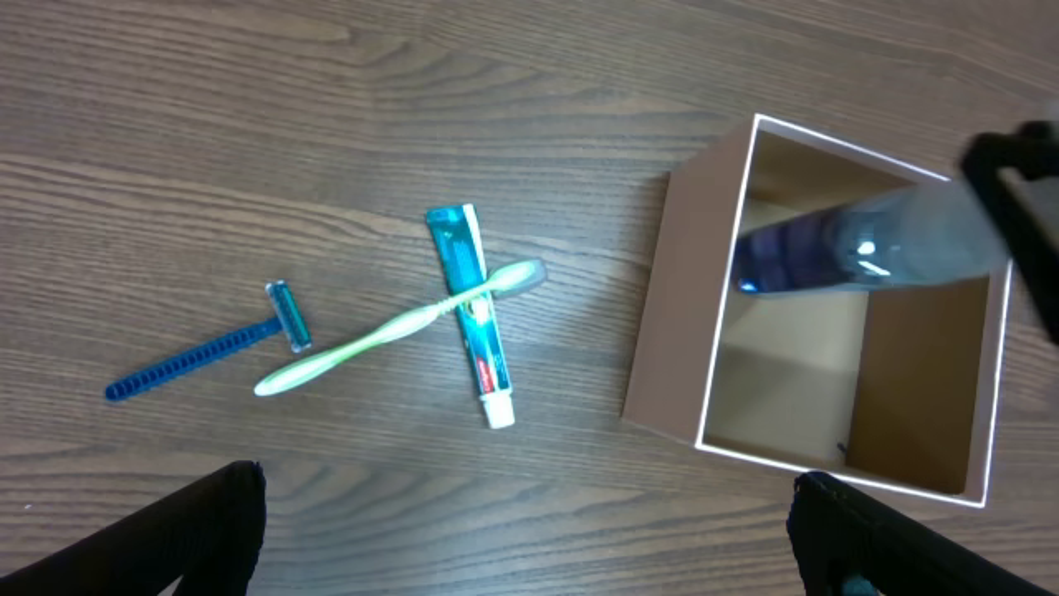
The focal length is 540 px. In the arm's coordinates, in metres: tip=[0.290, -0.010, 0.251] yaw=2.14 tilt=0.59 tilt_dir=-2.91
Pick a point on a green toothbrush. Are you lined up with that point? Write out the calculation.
Green toothbrush: at (520, 275)
Going straight down, the gripper lands at: (441, 390)
Offset right in the image ≈ 0.047 m
Offset up in the image ≈ 0.074 m
Image right, in the arm's axes = (cos(yaw), sin(yaw)) = (cos(2.14), sin(2.14)) = (-0.539, 0.842)
Image up, in the arm's axes = (-sin(yaw), cos(yaw)) = (-0.842, -0.539)
Move = offset right × image right + offset up × image up = 0.047 × (-0.539, 0.842) + 0.074 × (-0.842, -0.539) = (-0.088, 0.000) m
Goal = tip + move = (0.290, -0.010) + (-0.088, 0.000) = (0.202, -0.010) m
Length of the move = √((-0.088)² + 0.000²) = 0.088 m
Lined up (within 0.02 m)? 0.088 ≥ 0.02, so no
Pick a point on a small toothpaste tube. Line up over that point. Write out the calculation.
Small toothpaste tube: at (450, 221)
Going straight down, the gripper lands at: (441, 390)
Offset right in the image ≈ 0.003 m
Offset up in the image ≈ 0.111 m
Image right, in the arm's axes = (cos(yaw), sin(yaw)) = (cos(2.14), sin(2.14)) = (-0.539, 0.842)
Image up, in the arm's axes = (-sin(yaw), cos(yaw)) = (-0.842, -0.539)
Move = offset right × image right + offset up × image up = 0.003 × (-0.539, 0.842) + 0.111 × (-0.842, -0.539) = (-0.095, -0.057) m
Goal = tip + move = (0.290, -0.010) + (-0.095, -0.057) = (0.195, -0.067) m
Length of the move = √((-0.095)² + (-0.057)²) = 0.111 m
Lined up before moving (within 0.02 m)? 0.111 ≥ 0.02, so no
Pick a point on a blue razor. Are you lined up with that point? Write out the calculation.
Blue razor: at (162, 371)
Going straight down, the gripper lands at: (441, 390)
Offset right in the image ≈ -0.160 m
Offset up in the image ≈ 0.012 m
Image right, in the arm's axes = (cos(yaw), sin(yaw)) = (cos(2.14), sin(2.14)) = (-0.539, 0.842)
Image up, in the arm's axes = (-sin(yaw), cos(yaw)) = (-0.842, -0.539)
Move = offset right × image right + offset up × image up = -0.160 × (-0.539, 0.842) + 0.012 × (-0.842, -0.539) = (0.076, -0.141) m
Goal = tip + move = (0.290, -0.010) + (0.076, -0.141) = (0.366, -0.151) m
Length of the move = √(0.076² + (-0.141)²) = 0.160 m
Lined up (within 0.02 m)? 0.160 ≥ 0.02, so no
